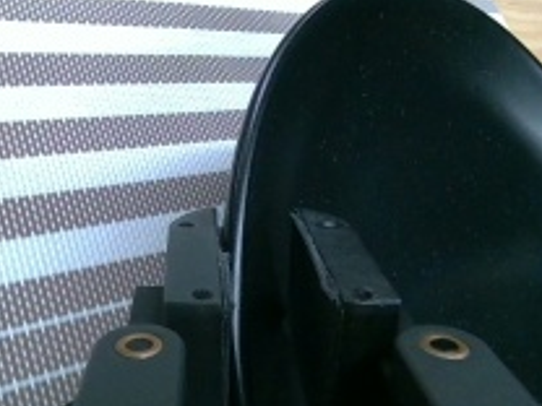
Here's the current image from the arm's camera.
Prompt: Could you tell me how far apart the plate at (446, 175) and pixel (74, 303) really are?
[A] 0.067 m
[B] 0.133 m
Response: B

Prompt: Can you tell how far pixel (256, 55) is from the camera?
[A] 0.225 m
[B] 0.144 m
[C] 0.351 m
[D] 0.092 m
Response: A

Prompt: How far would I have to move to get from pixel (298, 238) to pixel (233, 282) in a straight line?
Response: 0.020 m

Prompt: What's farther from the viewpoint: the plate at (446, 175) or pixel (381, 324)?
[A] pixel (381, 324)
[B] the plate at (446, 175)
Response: B

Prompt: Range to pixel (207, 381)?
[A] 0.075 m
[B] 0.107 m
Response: A

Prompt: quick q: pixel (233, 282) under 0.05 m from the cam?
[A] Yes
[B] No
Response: B

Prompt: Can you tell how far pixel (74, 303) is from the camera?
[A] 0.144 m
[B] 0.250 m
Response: A

